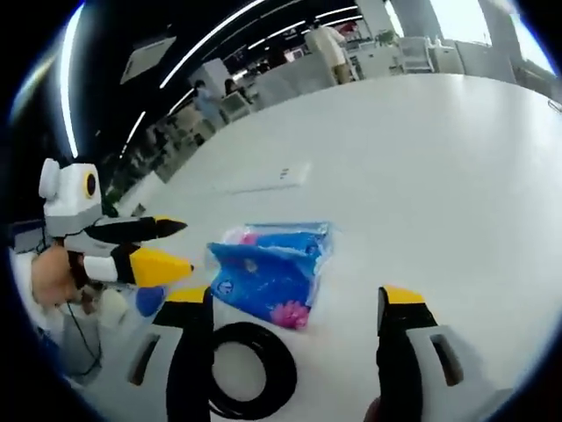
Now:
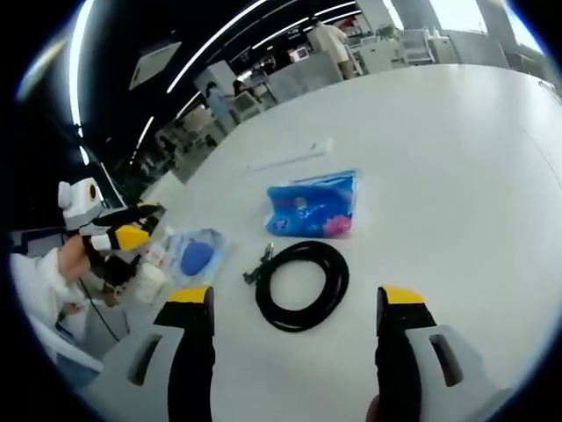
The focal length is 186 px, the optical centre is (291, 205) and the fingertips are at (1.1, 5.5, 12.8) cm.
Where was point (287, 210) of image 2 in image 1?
[235, 271]
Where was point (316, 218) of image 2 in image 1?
[266, 295]
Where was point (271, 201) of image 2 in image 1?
[216, 258]
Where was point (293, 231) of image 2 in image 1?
[239, 302]
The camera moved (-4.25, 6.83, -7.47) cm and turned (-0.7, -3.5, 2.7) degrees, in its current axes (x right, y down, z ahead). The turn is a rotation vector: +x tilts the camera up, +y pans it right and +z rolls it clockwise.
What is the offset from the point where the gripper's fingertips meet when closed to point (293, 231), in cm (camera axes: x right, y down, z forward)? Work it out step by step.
Match in image 1: (239, 302)
Lens distortion: too large to triangulate
Depth by eye ≈ 24.9 cm
Right of the camera = (x − centre x) × depth ÷ focal length = (293 − 291) × 24.9 ÷ 186 = 0.3 cm
Down from the camera = (y − centre y) × depth ÷ focal length = (231 − 205) × 24.9 ÷ 186 = 3.5 cm
Offset = (right, down, depth) − fingertips = (0.3, 3.5, 24.9) − (1.1, 5.5, 12.8) = (-0.8, -2.0, 12.1) cm
Between the fingers? no
